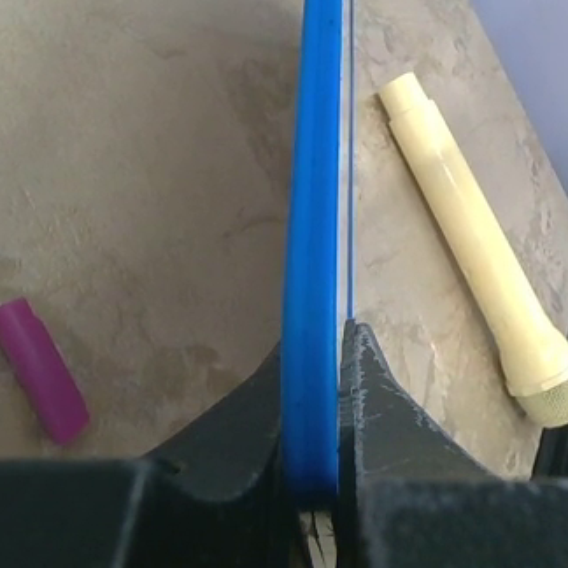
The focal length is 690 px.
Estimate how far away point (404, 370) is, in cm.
34.6
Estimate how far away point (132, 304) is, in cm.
22.8
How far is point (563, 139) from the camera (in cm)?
69.6
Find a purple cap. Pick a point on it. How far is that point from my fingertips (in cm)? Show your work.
Where the fingertips would meet: pixel (334, 339), depth ≈ 14.8 cm
Purple cap: pixel (37, 370), depth ≈ 18.8 cm
Forward = object depth − fingertip depth = 18.8 − 14.8 = 4.0 cm
Right of the fingertips ≈ -8.4 cm
Down from the fingertips ≈ 1.6 cm
Distance = √(forward² + right² + down²) = √(4.0² + (-8.4)² + 1.6²) = 9.4 cm
